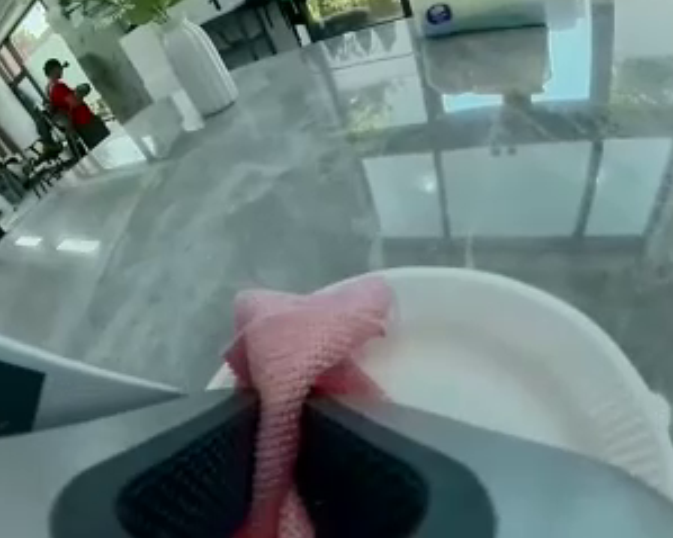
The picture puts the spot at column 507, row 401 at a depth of 0.10 m.
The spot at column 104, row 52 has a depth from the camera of 2.38 m.
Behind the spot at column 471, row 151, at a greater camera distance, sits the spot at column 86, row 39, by 2.09 m.
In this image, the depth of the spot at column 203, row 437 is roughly 0.07 m.
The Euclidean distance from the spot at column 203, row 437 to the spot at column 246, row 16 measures 3.17 m.
